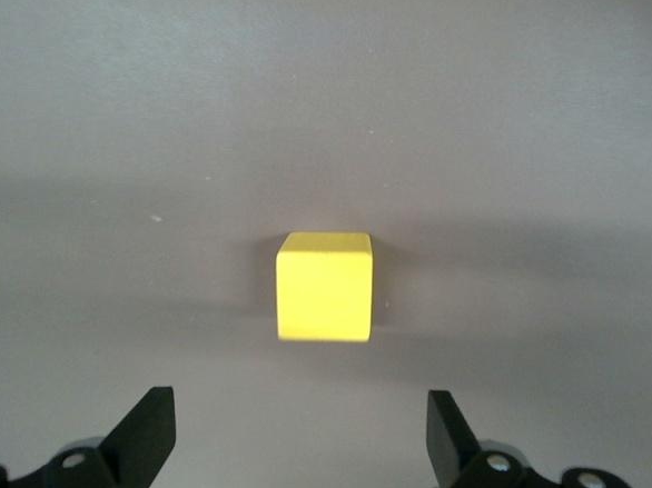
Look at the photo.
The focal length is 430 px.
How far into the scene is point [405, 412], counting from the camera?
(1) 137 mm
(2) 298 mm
2
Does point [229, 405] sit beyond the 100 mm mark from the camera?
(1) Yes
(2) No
1
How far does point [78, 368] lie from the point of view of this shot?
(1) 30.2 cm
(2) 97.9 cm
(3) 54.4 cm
1
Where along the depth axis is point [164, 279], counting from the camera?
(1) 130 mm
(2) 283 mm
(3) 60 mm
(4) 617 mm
2
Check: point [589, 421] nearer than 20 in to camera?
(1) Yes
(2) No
1
